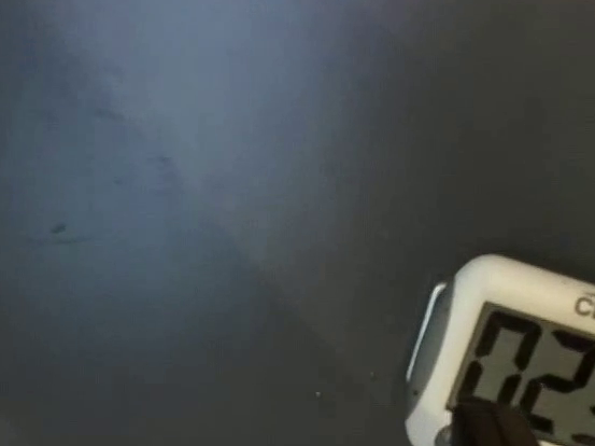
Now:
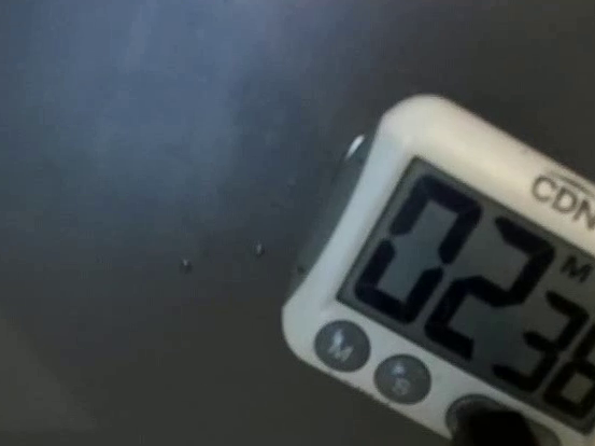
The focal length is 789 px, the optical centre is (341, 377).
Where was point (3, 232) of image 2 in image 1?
[178, 396]
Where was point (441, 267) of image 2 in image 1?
[519, 373]
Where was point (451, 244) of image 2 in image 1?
[523, 355]
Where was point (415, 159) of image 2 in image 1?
[486, 303]
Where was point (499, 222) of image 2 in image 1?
[556, 334]
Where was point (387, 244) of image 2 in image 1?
[476, 363]
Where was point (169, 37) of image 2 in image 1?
[281, 237]
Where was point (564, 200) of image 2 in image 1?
out of view
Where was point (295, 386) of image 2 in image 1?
out of view
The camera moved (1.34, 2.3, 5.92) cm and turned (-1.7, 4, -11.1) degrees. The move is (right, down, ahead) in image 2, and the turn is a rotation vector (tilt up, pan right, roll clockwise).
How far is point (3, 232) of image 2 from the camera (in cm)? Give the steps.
Same point in image 1: (178, 396)
Lens distortion: small
Corrected for the turn = (178, 396) rotated by (1.7, -4, 11.1) degrees = (122, 335)
Parallax in x = 122 − 3 = 119 px
Pixels from centre = 122 − 341 = -219 px
Depth = (focal length × move right − pixels from centre × move ahead) ÷ parallax = (789 × 1.34 − (-219) × 5.92) ÷ 119 = (1057.26 − (-1296.48)) ÷ 119 = 2353.74 ÷ 119 = 19.8 cm
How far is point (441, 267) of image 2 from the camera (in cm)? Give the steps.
Same point in image 1: (519, 373)
Lens distortion: small
Corrected for the turn = (519, 373) rotated by (1.7, -4, 11.1) degrees = (462, 379)
Parallax in y = 379 − 267 = 112 px
Pixels from centre = 379 − 377 = 2 px
Depth = (focal length × move down − pixels from centre × move ahead) ÷ parallax = (789 × 2.3 − 2 × 5.92) ÷ 112 = (1814.7 − 11.84) ÷ 112 = 1802.86 ÷ 112 = 16.1 cm
